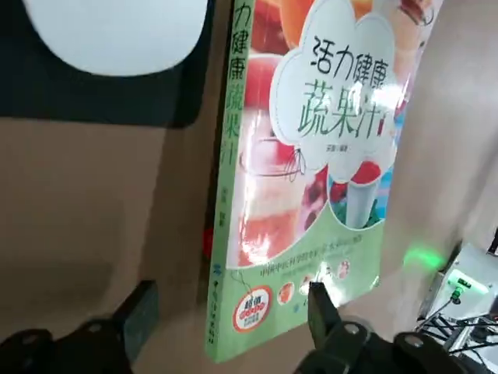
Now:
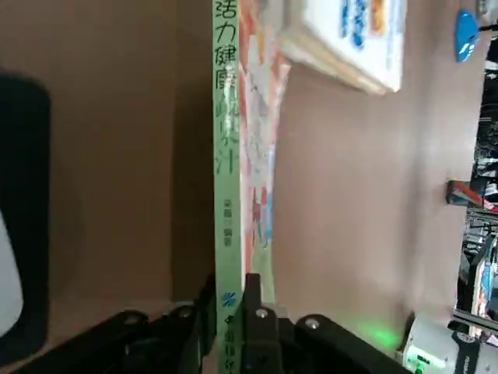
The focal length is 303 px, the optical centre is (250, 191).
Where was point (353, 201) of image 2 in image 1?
[472, 89]
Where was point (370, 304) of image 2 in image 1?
[441, 216]
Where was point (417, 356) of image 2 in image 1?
[458, 279]
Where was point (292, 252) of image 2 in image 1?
[412, 123]
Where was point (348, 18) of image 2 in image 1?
out of view
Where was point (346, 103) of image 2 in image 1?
out of view
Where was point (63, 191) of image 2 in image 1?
out of view
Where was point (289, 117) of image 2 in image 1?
out of view
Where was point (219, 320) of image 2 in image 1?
moved
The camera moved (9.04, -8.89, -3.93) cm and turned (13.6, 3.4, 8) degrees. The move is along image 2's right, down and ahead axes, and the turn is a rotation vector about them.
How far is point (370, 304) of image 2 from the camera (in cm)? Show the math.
In image 1: (441, 216)
Lens distortion: small
Without the rotation = (441, 216) rotated by (-13.6, -3.4, -8) degrees = (430, 262)
Disparity in x = 430 − 370 = 60 px
Pixels from centre = 430 − 250 = 180 px
Depth = (focal length × move right − pixels from centre × move ahead) ÷ disparity = (303 × 9.04 − 180 × (-3.93)) ÷ 60 = (2739.12 − (-707.4)) ÷ 60 = 3446.52 ÷ 60 = 57.4 cm
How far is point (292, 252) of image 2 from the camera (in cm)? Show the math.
In image 1: (412, 123)
Lens distortion: small
Without the rotation = (412, 123) rotated by (-13.6, -3.4, -8) degrees = (380, 177)
Disparity in x = 380 − 292 = 88 px
Pixels from centre = 380 − 250 = 130 px
Depth = (focal length × move right − pixels from centre × move ahead) ÷ disparity = (303 × 9.04 − 130 × (-3.93)) ÷ 88 = (2739.12 − (-510.9)) ÷ 88 = 3250.02 ÷ 88 = 36.9 cm
